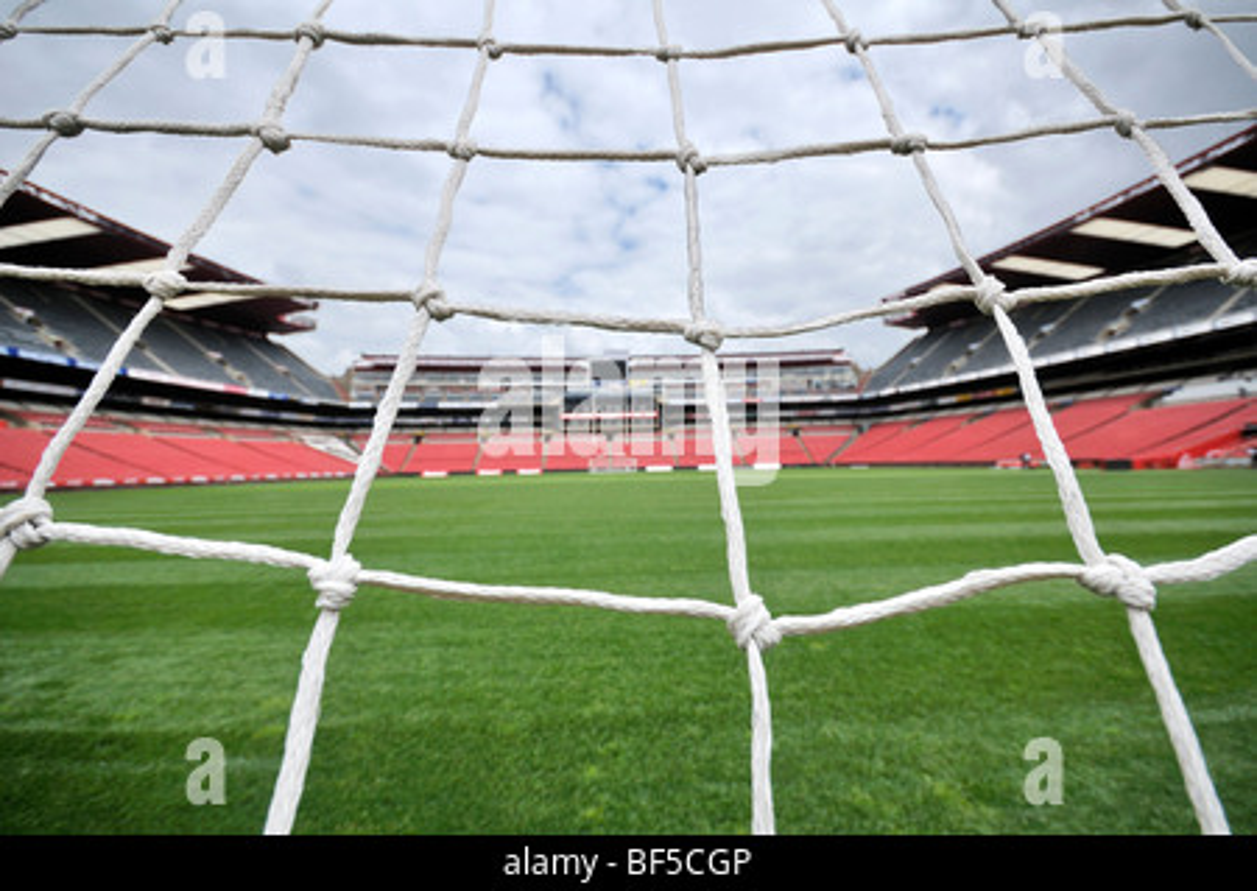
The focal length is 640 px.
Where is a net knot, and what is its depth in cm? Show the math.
Pixel: (1121, 582)
Endpoints: (1088, 568), (1155, 596)
Size in pixels = sqrt((1155 - 1088)^2 + (596 - 568)^2) = 73 px
Real size ≈ 1.8 cm
Depth = focal length * real size / size in pixels = 640 * 1.8 / 73 = 15.8 cm
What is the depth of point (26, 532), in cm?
17.0
